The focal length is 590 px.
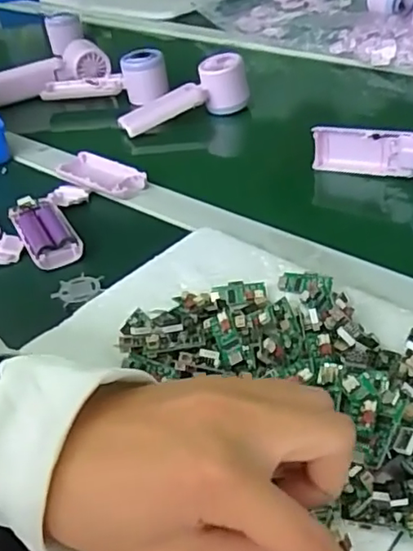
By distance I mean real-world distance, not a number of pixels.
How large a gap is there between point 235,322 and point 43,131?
1.827 ft

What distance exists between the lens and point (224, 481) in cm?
19.0

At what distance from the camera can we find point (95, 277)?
48.7cm

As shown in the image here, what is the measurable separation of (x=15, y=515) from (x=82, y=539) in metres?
0.03

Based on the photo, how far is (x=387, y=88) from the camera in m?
0.82

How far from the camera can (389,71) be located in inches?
31.17

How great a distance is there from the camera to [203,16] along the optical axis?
104.7 centimetres

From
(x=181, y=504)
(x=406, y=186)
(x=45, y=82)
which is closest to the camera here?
(x=181, y=504)

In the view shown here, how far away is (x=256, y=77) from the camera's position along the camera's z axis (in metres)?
1.07

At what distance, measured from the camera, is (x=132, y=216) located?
1.892 ft

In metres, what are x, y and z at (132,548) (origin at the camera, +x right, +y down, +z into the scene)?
(-0.027, 0.100, 0.209)

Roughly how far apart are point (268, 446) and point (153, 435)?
0.137 ft

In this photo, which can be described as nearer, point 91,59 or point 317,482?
point 317,482

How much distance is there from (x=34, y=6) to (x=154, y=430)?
1269mm

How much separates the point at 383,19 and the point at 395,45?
0.280ft

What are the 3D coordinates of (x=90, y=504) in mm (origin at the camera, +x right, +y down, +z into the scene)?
(-42, 83, 208)

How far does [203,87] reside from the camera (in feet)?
2.38

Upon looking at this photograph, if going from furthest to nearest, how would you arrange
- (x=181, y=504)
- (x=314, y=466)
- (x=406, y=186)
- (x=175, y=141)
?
(x=175, y=141) → (x=406, y=186) → (x=314, y=466) → (x=181, y=504)

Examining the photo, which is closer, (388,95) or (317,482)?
(317,482)

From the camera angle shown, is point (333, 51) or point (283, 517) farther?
point (333, 51)

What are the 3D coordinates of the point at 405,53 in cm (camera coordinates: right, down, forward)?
(25.7, -28.3, 77.5)

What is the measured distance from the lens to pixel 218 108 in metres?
0.74

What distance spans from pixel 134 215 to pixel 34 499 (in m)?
0.39
